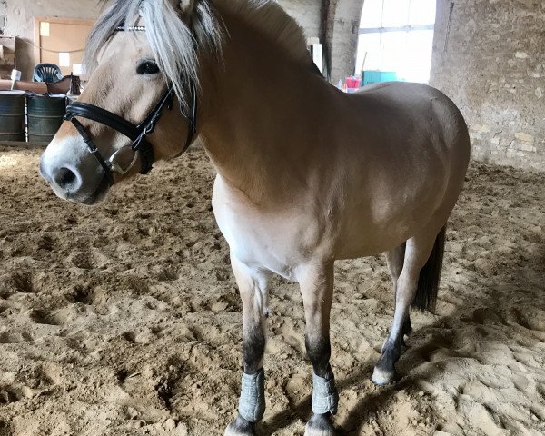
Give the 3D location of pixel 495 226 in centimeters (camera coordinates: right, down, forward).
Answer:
(205, 8, 445)

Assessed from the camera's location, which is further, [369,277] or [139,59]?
[369,277]

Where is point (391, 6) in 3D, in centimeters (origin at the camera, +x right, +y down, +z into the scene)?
(300, -531, 1217)

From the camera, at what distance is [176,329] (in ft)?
8.39

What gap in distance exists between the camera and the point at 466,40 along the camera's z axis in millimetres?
8258

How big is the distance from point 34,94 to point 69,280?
217 inches

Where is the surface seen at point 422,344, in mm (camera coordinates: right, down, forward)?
(798, 672, 2568)

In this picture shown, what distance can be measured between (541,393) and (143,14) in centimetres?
219

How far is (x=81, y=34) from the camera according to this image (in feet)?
38.4

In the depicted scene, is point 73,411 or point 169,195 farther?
point 169,195

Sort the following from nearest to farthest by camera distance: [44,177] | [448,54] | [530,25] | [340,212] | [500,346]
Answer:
[44,177], [340,212], [500,346], [530,25], [448,54]

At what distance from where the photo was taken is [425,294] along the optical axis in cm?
268

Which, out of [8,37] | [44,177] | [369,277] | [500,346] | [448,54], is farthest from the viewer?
[8,37]

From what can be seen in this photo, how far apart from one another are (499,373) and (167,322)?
1.69 metres

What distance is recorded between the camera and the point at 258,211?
1587mm

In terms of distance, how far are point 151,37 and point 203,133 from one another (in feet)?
1.11

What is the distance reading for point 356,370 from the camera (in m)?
2.32

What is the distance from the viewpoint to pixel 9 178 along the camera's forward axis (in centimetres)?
539

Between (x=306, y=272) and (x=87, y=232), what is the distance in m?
2.73

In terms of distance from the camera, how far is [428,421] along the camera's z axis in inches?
75.8

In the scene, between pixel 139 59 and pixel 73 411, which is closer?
pixel 139 59

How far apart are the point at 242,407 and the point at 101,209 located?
10.00ft

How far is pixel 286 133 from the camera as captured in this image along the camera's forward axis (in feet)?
5.08
